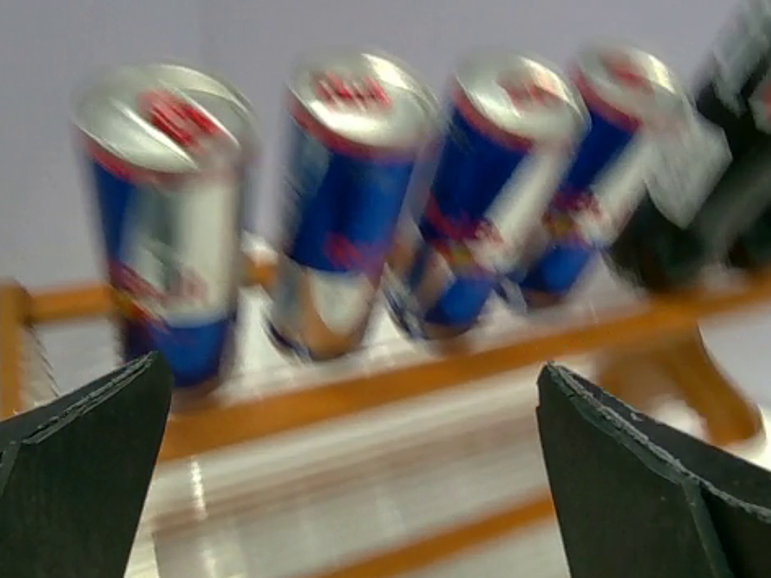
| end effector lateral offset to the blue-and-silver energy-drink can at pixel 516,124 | Right by 55 millimetres |
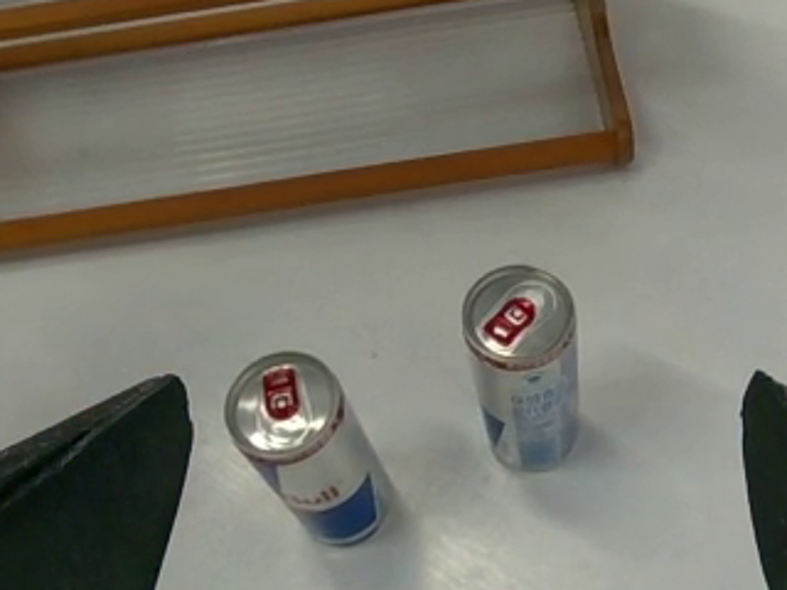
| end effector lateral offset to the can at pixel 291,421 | Left by 84 millimetres |
